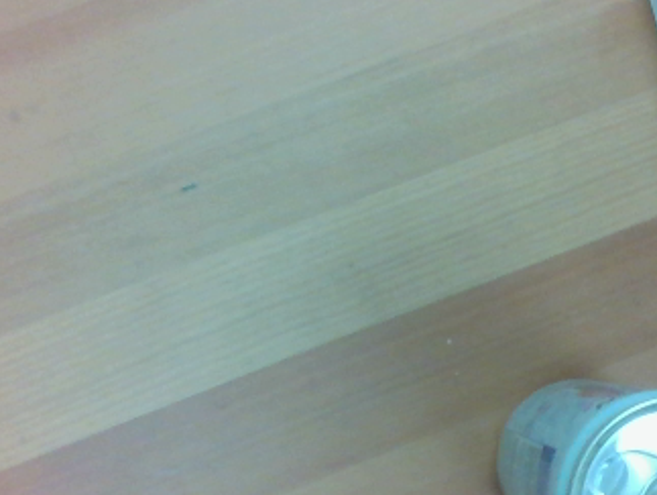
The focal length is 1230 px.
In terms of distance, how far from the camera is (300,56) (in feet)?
1.458

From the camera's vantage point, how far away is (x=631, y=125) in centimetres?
44.0

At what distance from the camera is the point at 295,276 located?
0.436 m

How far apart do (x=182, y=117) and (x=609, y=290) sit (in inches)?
6.46

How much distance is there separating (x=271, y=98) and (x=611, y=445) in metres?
0.203

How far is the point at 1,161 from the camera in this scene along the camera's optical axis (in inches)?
17.39

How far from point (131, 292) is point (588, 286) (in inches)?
6.36

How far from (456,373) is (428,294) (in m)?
0.030

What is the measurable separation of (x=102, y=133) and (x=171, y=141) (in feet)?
0.081

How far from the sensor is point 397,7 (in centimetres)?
44.6

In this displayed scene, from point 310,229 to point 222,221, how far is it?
0.031 metres

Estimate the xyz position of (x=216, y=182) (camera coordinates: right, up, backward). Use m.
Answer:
(-0.040, 0.023, -0.440)

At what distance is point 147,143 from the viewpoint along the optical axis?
17.40 inches

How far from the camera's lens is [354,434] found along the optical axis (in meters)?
0.430

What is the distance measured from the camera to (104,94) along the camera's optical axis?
444 millimetres

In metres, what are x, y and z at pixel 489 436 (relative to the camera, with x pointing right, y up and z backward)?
(0.056, -0.066, -0.430)

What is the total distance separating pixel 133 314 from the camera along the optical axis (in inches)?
17.16

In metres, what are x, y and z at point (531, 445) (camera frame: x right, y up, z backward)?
(0.058, -0.056, -0.350)
